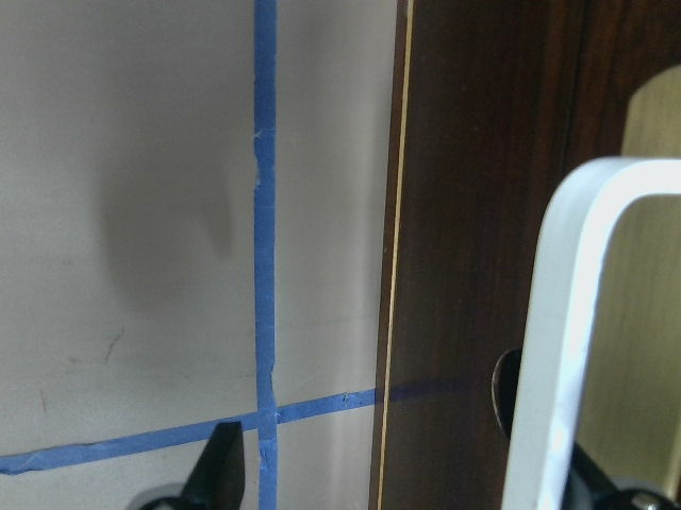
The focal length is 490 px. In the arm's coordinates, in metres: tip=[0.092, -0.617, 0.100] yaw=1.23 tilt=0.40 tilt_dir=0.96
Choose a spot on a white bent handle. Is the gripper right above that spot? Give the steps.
White bent handle: at (587, 206)
Spot straight below the gripper: (290, 327)
Offset right in the picture ≈ 0.020 m
Offset up in the picture ≈ 0.078 m
Picture right, in the arm's axes = (cos(yaw), sin(yaw)) = (cos(1.23), sin(1.23)) = (0.334, 0.942)
Picture up, in the arm's axes = (-sin(yaw), cos(yaw)) = (-0.942, 0.334)
Move = offset right * picture right + offset up * picture up = 0.020 * (0.334, 0.942) + 0.078 * (-0.942, 0.334) = (-0.067, 0.045) m
New position = tip + move = (0.092, -0.617) + (-0.067, 0.045) = (0.025, -0.572) m
Length of the move = sqrt((-0.067)^2 + 0.045^2) = 0.081 m
Lined up (within 0.02 m)? 0.081 >= 0.02, so no
